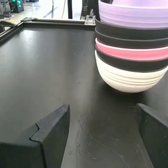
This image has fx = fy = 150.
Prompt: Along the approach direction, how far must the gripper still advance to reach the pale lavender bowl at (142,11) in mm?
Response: 110 mm.

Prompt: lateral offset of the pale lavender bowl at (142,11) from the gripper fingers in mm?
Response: Right 55 mm.

